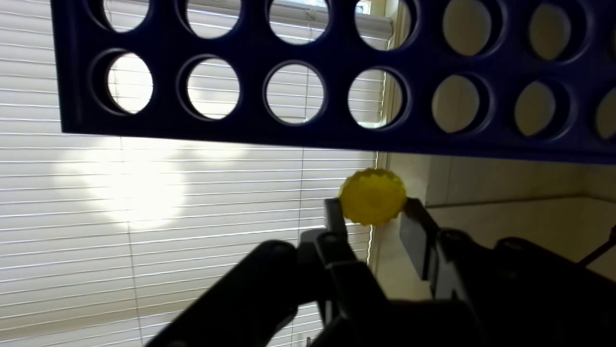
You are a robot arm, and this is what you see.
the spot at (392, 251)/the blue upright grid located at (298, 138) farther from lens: spot at (392, 251)
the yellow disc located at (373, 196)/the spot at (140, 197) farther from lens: spot at (140, 197)
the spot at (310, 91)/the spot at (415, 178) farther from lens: spot at (415, 178)
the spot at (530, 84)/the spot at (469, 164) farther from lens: spot at (469, 164)
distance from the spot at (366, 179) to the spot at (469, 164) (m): 0.780
